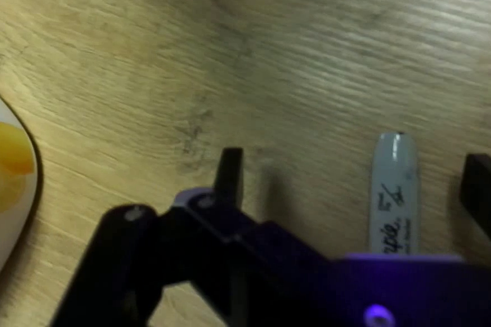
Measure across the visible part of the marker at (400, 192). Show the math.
Physical span ≈ 2.0 cm
Endpoints: (370, 192), (419, 193)
Apparent span = √((419 - 370)² + (193 - 192)²) = 49 px
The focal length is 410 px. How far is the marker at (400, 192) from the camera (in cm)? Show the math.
Depth = focal length × physical span / apparent span = 410 × 2.0 / 49 = 16.7 cm
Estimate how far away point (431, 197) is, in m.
0.180
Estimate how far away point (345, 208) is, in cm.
19.0
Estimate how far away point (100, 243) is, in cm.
9.7
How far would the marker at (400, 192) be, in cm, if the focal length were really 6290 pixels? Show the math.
Depth = focal length × physical span / apparent span = 6290 × 2.0 / 49 = 256.7 cm
